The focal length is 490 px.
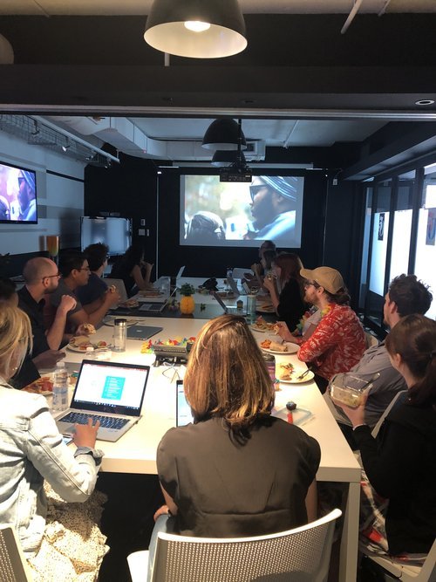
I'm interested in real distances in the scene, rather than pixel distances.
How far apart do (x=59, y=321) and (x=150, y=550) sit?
1.85 m

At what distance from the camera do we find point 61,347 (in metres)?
3.31

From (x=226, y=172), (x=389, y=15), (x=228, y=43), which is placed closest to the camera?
(x=228, y=43)

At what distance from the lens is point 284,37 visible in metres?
2.86

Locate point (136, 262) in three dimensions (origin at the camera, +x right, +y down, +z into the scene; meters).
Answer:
(-1.01, -0.36, 6.09)

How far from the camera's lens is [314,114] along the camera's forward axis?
2824 millimetres

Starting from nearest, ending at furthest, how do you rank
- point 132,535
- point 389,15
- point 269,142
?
point 132,535 < point 389,15 < point 269,142

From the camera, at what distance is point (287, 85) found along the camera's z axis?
103 inches

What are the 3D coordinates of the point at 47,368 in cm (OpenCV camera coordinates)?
(-90, 41, 258)

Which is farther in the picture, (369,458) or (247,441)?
(369,458)

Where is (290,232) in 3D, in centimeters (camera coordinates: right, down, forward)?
(144, -116, 973)

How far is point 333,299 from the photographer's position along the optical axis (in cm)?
329

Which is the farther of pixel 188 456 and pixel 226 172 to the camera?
pixel 226 172

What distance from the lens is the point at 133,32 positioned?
2.93 meters

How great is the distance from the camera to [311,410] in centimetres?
216

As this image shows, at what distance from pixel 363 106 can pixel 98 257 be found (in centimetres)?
290

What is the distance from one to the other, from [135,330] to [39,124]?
3.53 m

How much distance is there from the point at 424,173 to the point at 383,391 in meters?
4.26

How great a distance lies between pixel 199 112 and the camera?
2834 millimetres

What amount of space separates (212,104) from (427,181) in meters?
3.91

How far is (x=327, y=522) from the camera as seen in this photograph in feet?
3.74

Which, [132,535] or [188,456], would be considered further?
[132,535]

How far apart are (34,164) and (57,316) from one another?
4653 mm
